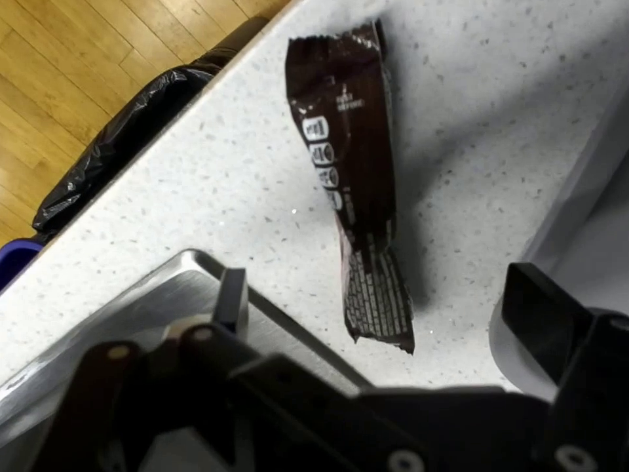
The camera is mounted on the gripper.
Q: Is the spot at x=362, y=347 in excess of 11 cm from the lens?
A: Yes
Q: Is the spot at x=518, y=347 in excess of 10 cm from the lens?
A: Yes
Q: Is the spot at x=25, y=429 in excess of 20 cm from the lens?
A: Yes
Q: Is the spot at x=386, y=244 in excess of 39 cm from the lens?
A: No
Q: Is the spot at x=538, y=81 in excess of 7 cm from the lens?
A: Yes
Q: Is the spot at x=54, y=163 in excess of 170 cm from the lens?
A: No
